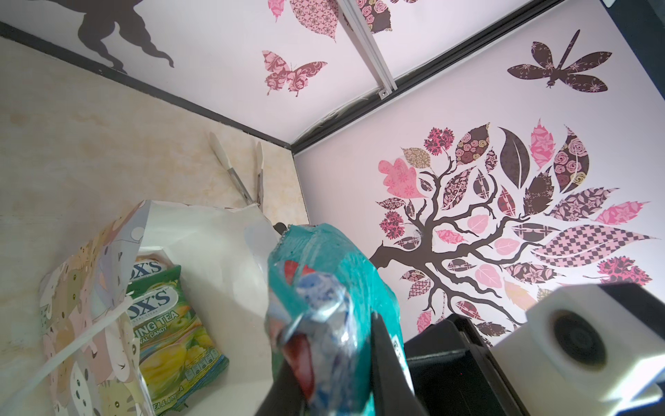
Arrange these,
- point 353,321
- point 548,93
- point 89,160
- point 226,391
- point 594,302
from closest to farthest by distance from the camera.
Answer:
1. point 353,321
2. point 594,302
3. point 226,391
4. point 89,160
5. point 548,93

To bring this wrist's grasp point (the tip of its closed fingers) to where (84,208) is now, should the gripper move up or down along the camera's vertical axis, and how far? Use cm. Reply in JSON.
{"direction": "up", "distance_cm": 3.7}

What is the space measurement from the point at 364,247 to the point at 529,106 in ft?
1.976

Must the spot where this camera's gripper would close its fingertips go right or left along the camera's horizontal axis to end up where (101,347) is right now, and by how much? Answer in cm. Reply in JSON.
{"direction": "left", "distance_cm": 18.2}

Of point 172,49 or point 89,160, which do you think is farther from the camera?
point 172,49

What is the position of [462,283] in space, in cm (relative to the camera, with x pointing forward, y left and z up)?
(66.5, -36.3, -22.7)

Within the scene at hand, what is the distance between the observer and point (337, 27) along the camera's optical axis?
0.541m

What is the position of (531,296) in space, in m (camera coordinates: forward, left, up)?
(0.593, -0.500, -0.236)

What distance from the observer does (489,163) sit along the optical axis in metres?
0.657

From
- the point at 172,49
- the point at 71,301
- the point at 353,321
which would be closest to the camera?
the point at 353,321

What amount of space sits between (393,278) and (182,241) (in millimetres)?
612

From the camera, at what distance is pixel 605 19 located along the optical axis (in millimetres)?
566

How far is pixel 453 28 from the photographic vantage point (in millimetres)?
631

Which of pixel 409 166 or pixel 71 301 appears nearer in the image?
pixel 71 301

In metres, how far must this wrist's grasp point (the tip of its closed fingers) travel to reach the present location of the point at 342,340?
0.032

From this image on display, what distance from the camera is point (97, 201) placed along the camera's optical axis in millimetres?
354

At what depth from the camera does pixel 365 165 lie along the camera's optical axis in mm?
824

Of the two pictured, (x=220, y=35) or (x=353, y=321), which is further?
(x=220, y=35)

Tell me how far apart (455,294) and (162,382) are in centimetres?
68.1

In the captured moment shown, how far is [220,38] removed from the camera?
487mm

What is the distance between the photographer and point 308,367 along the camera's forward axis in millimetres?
63

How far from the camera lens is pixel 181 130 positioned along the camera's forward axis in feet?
1.702

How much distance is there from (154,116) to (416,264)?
0.758 meters

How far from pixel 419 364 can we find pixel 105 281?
0.220 metres

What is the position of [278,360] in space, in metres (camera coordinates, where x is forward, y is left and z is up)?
(0.066, 0.016, -0.043)

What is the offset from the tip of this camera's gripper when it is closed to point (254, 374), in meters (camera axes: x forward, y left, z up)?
(0.204, 0.104, -0.161)

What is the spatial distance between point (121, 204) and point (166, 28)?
12.34 inches
